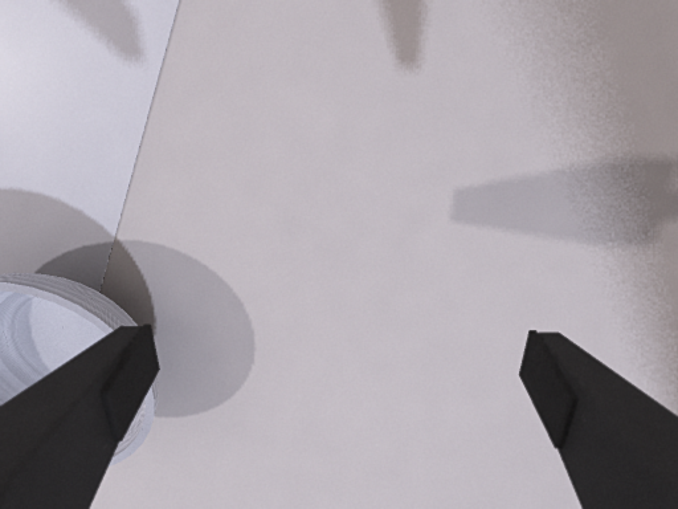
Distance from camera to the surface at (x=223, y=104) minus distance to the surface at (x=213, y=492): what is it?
-7.8 cm

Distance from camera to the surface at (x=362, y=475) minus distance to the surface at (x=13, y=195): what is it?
5.4 cm

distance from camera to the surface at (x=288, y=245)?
16.4 cm

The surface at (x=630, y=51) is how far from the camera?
13.4 cm

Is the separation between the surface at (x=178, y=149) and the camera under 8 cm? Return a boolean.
False

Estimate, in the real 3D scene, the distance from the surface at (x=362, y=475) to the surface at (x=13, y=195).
17.8 cm

